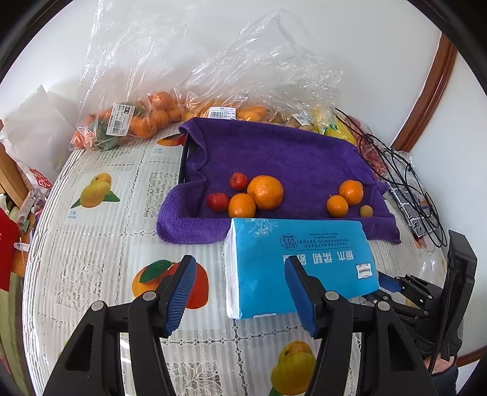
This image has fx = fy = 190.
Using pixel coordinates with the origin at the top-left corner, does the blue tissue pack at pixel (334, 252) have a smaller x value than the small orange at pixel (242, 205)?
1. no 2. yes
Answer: 1.
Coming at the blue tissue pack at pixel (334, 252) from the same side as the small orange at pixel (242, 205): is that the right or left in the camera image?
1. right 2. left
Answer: 2.
